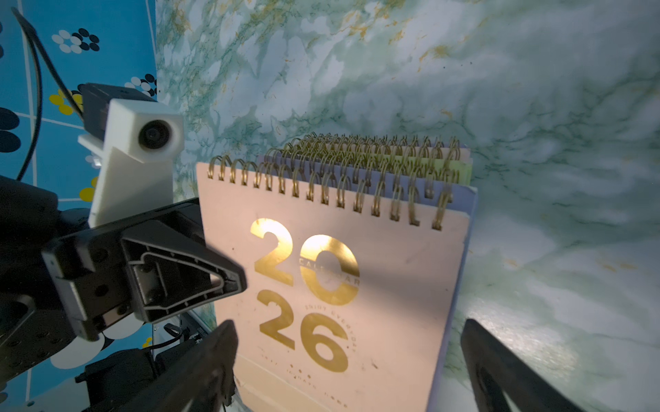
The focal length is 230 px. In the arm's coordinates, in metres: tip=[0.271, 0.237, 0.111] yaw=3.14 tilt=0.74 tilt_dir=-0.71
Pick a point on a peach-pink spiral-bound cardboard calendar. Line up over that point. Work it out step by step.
Peach-pink spiral-bound cardboard calendar: pixel (403, 285)
Spot straight below the gripper: (370, 311)
Error right in the image: about 0.017 m
Error up in the image: about 0.016 m
Image right, in the arm's axes = (cos(yaw), sin(yaw)) = (cos(3.14), sin(3.14)) = (-1.000, 0.002)
Image up, in the arm's axes = (-sin(yaw), cos(yaw)) = (-0.002, -1.000)
Move = error right * image right + error up * image up = 0.017 * (-1.000, 0.002) + 0.016 * (-0.002, -1.000) = (-0.017, -0.016) m
Goal = tip + move = (0.271, 0.237) + (-0.017, -0.016) = (0.254, 0.221) m
Distance to move = sqrt((-0.017)^2 + (-0.016)^2) = 0.023 m
Already lined up (within 0.02 m)? 0.023 >= 0.02, so no
